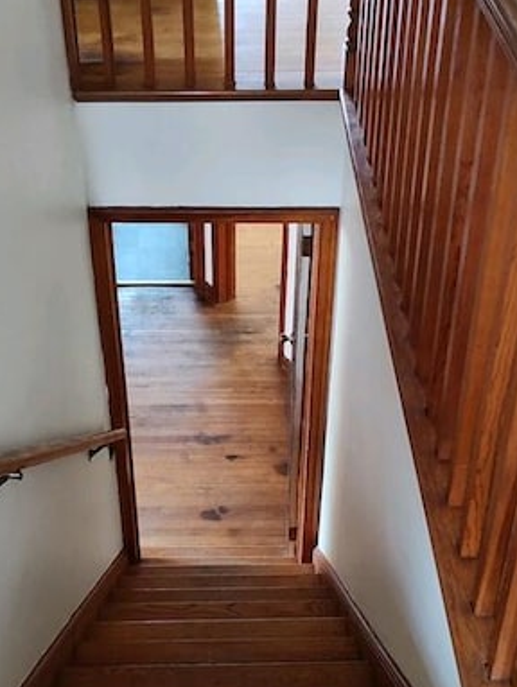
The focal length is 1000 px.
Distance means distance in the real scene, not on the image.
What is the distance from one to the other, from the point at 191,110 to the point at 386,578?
67.8 inches

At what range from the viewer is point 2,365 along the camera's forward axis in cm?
229

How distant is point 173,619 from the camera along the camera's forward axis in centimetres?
353

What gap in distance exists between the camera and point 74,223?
10.9 feet

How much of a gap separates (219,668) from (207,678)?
6 cm

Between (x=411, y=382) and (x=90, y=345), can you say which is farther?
(x=90, y=345)

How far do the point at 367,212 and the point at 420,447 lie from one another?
1.06 metres

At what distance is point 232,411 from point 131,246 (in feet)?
6.99

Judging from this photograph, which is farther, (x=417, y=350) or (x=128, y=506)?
(x=128, y=506)

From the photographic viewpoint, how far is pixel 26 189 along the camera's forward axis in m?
2.60

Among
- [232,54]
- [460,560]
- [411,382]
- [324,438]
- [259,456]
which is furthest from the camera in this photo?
[259,456]

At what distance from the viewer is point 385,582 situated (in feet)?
8.52

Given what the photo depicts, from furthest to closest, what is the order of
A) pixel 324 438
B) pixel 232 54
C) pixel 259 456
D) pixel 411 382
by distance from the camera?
1. pixel 259 456
2. pixel 324 438
3. pixel 232 54
4. pixel 411 382

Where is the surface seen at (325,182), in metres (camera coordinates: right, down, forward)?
(0.24, -0.56, 3.56)

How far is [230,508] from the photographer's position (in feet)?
18.6

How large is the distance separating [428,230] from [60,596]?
1.64 meters

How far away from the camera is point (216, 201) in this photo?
360 cm

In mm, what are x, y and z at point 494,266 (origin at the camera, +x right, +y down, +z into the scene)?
(351, -113, 1502)

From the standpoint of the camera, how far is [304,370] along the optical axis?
4378mm

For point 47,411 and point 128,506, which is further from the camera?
point 128,506

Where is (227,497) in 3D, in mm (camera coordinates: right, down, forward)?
(-182, 895, 5739)

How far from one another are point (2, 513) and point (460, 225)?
125 centimetres

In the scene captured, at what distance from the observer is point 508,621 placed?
4.62 ft
